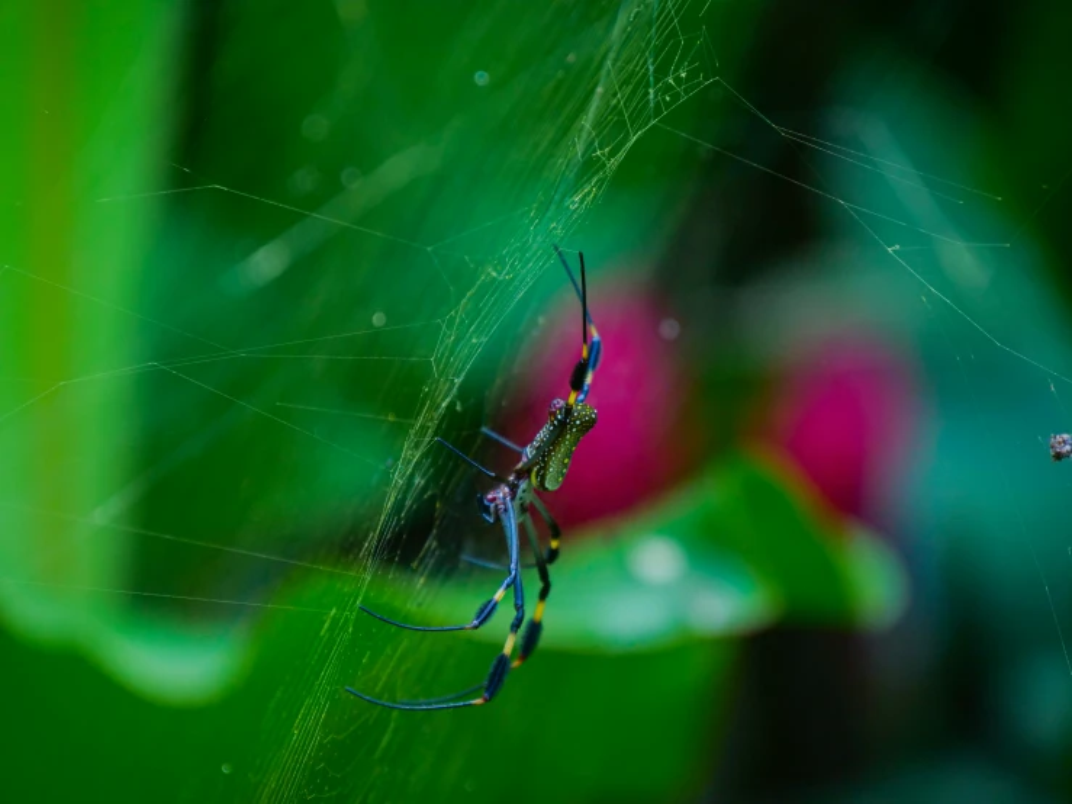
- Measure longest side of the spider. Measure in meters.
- 0.118 m
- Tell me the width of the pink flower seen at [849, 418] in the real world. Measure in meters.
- 0.045 m
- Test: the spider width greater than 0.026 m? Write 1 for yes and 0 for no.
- 1
